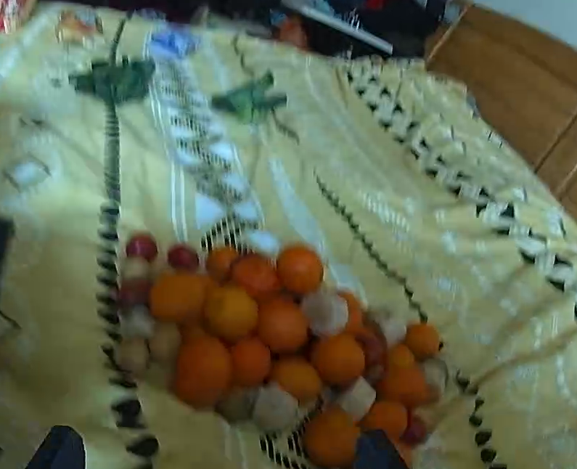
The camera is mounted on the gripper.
Q: How much more distant from the viewpoint is the point at (544,177) than the point at (575,334)?
A: Approximately 527 mm.
Q: Say how far the point at (544,177) is from the point at (366,209).
A: Somewhere around 722 mm.
Q: Does the point at (379,216) or the point at (350,60) sit farther from the camera?
A: Farther: the point at (350,60)
Q: Quick sanity check: the point at (366,209) more than 2000 mm out from the camera? Yes or no?
A: no
Q: camera to the point at (485,89) distance pls
A: It's roughly 1261 mm from the lens.
Q: Give me the direct distance from the point at (485,89) to the point at (379,216).
A: Approximately 900 mm.
Q: Please tell me the depth of the point at (391,66) as seen from the camera.
A: Estimated at 1278 mm.
